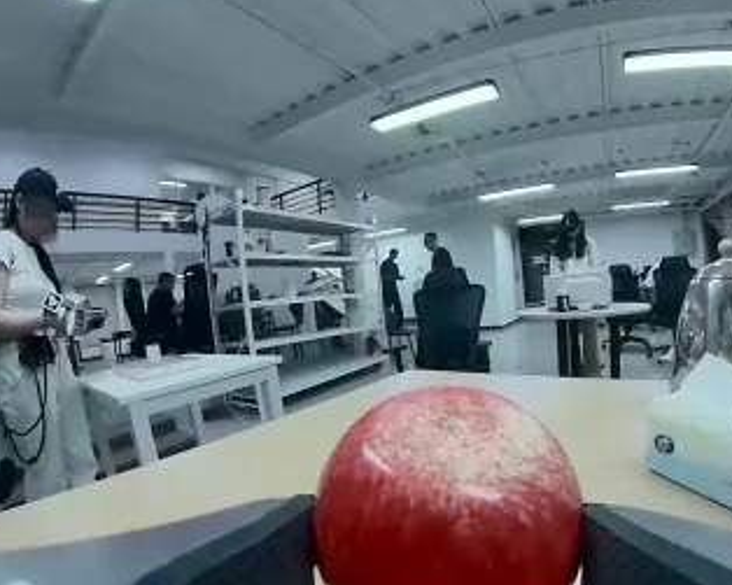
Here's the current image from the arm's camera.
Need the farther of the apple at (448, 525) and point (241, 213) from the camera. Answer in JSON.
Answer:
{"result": "point (241, 213)"}
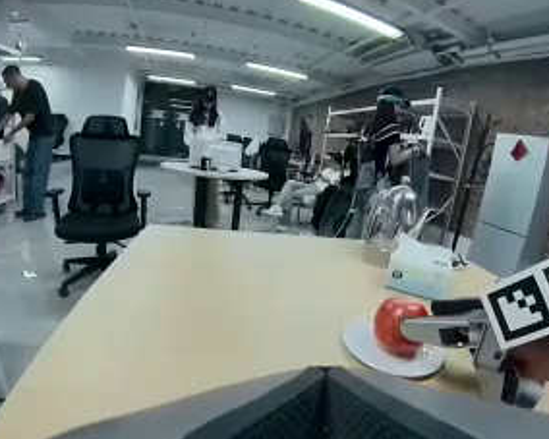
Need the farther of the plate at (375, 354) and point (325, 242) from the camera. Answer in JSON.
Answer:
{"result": "point (325, 242)"}
